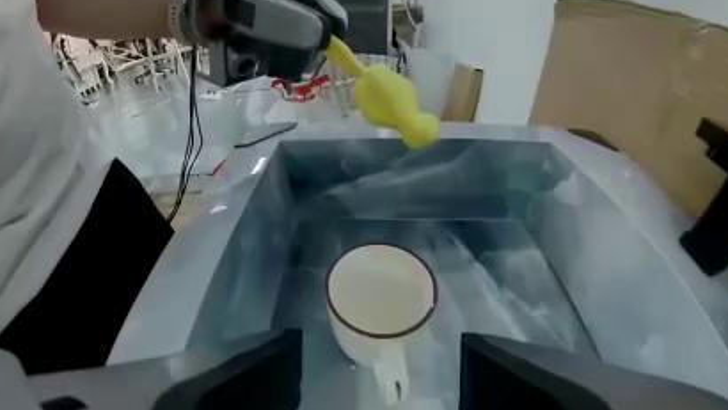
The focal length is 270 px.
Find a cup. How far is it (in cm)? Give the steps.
Position in the image: (380, 290)
Endpoints: (327, 303), (419, 333)
Size in pixels = √((419 - 327)² + (333 - 303)²) = 97 px
Real size ≈ 6.2 cm
Depth = focal length · real size / size in pixels = 270 · 6.2 / 97 = 17.3 cm
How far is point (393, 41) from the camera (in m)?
1.162
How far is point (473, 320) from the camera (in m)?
0.264
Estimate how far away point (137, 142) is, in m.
1.971
